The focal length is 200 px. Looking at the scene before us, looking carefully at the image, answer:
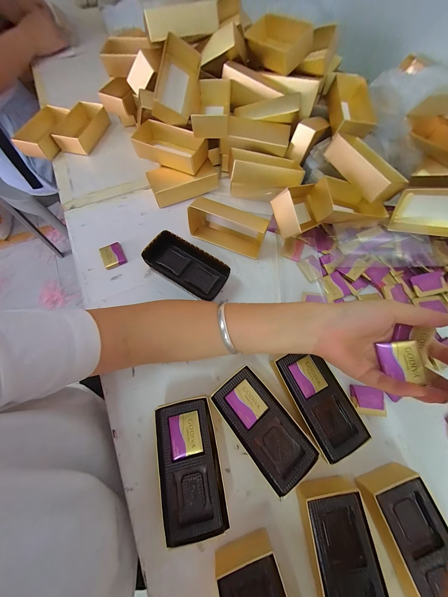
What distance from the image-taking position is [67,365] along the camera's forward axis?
0.170m

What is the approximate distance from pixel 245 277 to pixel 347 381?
198 millimetres

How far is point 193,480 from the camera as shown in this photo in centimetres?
19.9

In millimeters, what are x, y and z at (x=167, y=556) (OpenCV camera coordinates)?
(-56, 257, 197)

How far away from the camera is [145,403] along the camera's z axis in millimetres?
247

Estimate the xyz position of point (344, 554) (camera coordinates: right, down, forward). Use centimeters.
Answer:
(11.1, 23.6, 18.3)

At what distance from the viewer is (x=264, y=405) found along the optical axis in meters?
0.220

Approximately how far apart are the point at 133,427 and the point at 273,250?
314mm

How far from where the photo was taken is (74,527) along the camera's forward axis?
170 millimetres

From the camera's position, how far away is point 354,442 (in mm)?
208

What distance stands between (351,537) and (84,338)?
307mm

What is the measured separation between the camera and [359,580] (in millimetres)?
175

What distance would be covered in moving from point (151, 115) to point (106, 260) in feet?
0.846

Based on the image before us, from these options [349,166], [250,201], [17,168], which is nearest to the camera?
[349,166]

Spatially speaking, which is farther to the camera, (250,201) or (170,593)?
(250,201)

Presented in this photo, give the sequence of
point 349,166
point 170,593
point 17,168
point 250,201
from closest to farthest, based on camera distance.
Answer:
point 170,593, point 349,166, point 250,201, point 17,168

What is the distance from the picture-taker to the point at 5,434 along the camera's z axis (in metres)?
0.156

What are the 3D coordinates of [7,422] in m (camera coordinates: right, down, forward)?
(-0.173, 0.099, 0.158)

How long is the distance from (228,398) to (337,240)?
29.1cm

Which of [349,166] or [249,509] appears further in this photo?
[349,166]

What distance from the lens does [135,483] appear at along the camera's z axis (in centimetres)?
21.8

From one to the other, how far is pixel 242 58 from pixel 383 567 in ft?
2.360

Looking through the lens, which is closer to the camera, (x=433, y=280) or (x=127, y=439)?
(x=127, y=439)
